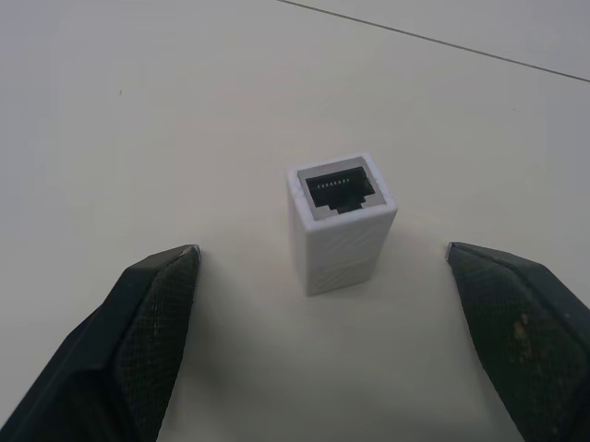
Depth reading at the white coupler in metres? The camera is 0.08 meters from the white coupler.
